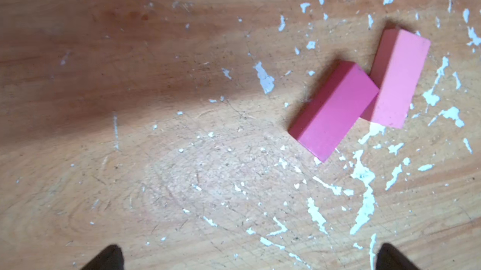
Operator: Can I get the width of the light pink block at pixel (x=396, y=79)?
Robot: 0.033 metres
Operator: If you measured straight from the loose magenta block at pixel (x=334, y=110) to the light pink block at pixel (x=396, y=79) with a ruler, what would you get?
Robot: 0.049 metres
